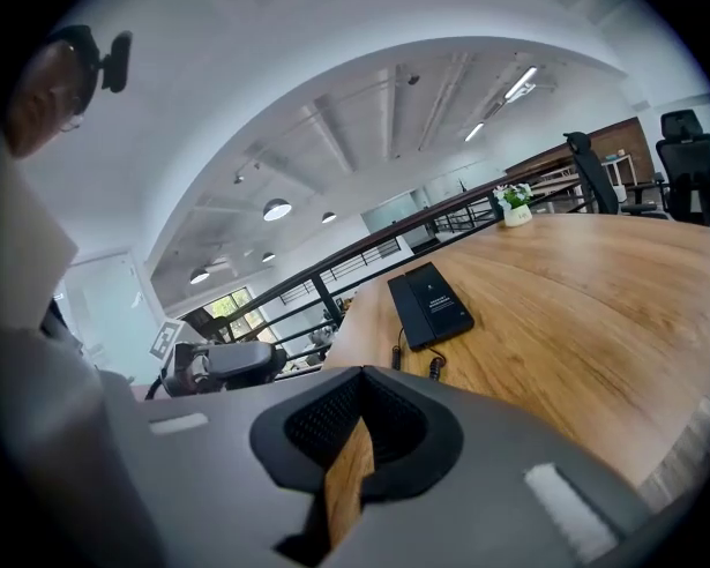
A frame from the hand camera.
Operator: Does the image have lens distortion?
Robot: Yes, strong fisheye distortion
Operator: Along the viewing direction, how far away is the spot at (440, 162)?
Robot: 423.9 cm
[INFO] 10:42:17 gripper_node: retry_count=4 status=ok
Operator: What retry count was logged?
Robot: 4 retries
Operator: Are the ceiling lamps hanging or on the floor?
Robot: Hanging
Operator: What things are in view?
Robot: A wooden table, a black box or notebook, a small vase of flowers, black office chairs, railings, hanging lamps, a gripper and part of a person.
